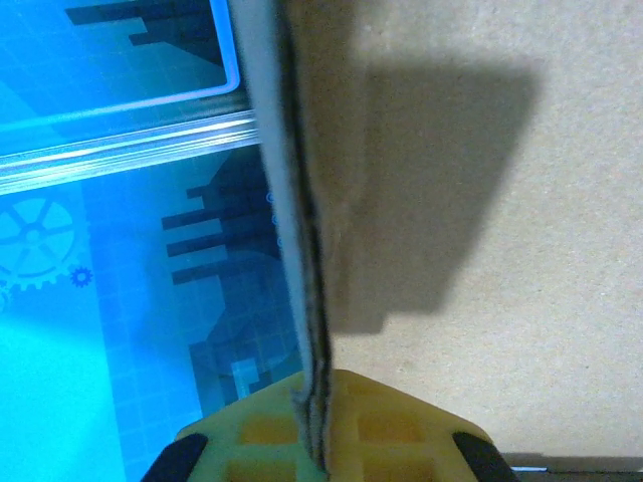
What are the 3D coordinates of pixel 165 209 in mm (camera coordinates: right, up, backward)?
(-240, 54, -597)

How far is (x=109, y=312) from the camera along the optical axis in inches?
21.86

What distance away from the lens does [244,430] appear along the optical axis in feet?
0.217

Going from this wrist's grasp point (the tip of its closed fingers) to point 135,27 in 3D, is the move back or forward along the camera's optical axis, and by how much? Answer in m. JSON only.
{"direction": "forward", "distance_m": 0.323}

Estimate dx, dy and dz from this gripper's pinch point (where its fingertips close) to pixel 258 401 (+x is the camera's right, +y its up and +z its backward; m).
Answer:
(-0.014, 0.005, 0.019)

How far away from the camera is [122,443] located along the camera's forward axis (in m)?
0.518

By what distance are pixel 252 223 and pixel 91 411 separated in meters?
0.338

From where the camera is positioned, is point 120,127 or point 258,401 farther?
point 120,127

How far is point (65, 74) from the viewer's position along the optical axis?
0.453 metres

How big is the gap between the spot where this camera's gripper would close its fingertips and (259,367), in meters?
0.493

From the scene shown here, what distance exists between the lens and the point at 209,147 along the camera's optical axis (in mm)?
616

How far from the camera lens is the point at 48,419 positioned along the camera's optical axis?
51.7 cm

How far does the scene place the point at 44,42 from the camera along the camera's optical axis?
15.99 inches

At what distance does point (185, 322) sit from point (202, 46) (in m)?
0.365

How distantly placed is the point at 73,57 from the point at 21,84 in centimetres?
7.7

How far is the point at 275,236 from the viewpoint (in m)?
0.604

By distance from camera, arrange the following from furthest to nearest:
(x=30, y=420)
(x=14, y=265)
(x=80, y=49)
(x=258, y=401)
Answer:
1. (x=14, y=265)
2. (x=30, y=420)
3. (x=80, y=49)
4. (x=258, y=401)

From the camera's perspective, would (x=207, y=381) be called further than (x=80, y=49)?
Yes

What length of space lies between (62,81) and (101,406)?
1.369 ft

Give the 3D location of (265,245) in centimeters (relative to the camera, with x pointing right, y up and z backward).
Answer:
(-8.7, -0.1, -59.9)

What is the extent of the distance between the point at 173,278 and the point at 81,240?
14.7 centimetres

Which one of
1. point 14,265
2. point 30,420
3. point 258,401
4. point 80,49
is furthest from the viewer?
point 14,265

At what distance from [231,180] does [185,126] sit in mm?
105

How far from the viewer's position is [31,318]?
0.544 meters

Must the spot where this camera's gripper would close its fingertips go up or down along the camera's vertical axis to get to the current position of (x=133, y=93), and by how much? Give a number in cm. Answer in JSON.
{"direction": "up", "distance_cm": 23.3}

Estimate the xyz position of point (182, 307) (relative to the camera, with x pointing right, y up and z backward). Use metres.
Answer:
(-0.203, -0.090, -0.566)
